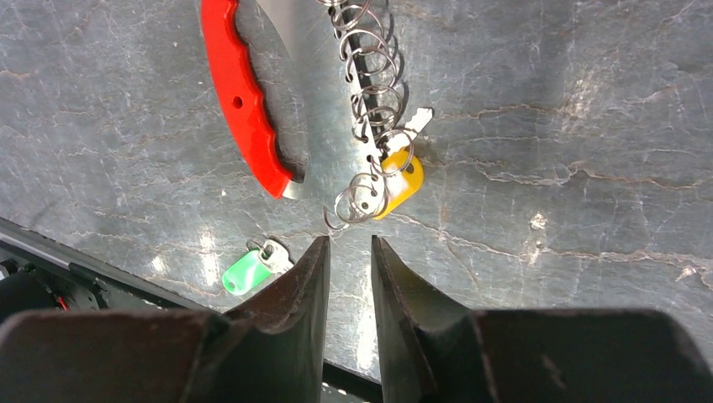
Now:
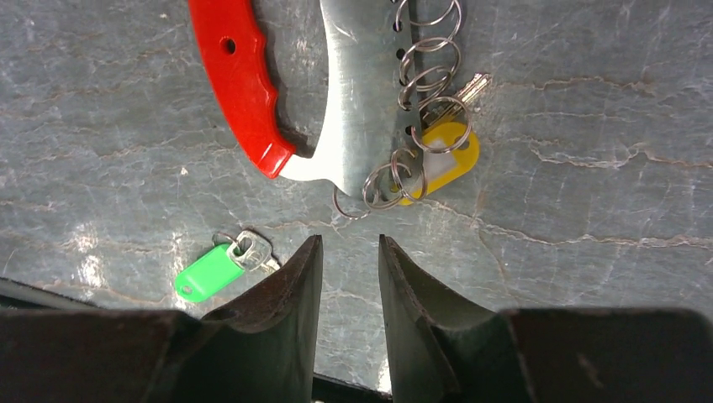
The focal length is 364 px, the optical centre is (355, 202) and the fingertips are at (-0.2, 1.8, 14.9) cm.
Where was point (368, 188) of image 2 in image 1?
[346, 205]
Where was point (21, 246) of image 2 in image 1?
[132, 248]
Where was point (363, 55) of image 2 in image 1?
[328, 102]
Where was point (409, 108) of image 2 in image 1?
[367, 141]
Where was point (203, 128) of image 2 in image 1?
[233, 161]
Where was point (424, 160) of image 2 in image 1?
[383, 182]
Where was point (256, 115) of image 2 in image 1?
[261, 151]
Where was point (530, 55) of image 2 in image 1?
[461, 90]
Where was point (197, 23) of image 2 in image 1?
[217, 87]
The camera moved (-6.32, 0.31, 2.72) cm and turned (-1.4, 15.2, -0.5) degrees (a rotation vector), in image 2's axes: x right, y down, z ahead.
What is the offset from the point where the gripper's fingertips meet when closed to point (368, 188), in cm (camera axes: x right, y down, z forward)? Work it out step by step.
Match in image 1: (346, 205)
Lens distortion: small
Corrected for the turn = (346, 205) rotated by (1.4, -15.2, 0.5) degrees = (246, 195)
Shift in x = 246 - 368 = -122 px
Pixels from centre = 246 - 355 = -109 px
Depth = (focal length * move right - pixels from centre * move ahead) / shift = (364 * (-6.32) - (-109) * 2.72) / (-122) = (-2300.48 - (-296.48)) / (-122) = -2004 / (-122) = 16.4 cm
Right of the camera = (x - centre x) * depth / focal length = (368 - 355) * 16.4 / 364 = 0.6 cm
Down from the camera = (y - centre y) * depth / focal length = (188 - 202) * 16.4 / 364 = -0.6 cm
From the fingertips = (right, down, depth) - fingertips = (0.6, -0.6, 16.4) - (-0.2, 1.8, 14.9) = (0.8, -2.4, 1.5) cm
Would closing now pinch that exact spot? no
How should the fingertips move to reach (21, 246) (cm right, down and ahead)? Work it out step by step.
Match in image 1: (132, 248)
Lens distortion: small
Corrected for the turn = (132, 248) rotated by (1.4, -15.2, 0.5) degrees = (-31, 246)
Shift in x = -31 - 21 = -52 px
Pixels from centre = -31 - 355 = -386 px
Depth = (focal length * move right - pixels from centre * move ahead) / shift = (364 * (-6.32) - (-386) * 2.72) / (-52) = (-2300.48 - (-1049.92)) / (-52) = -1250.56 / (-52) = 24.0 cm
Right of the camera ≈ -22.3 cm
Down from the camera ≈ 2.9 cm
From the fingertips = (right, down, depth) - fingertips = (-22.3, 2.9, 24.0) - (-0.2, 1.8, 14.9) = (-22.1, 1.1, 9.1) cm
Would closing now pinch that exact spot? no
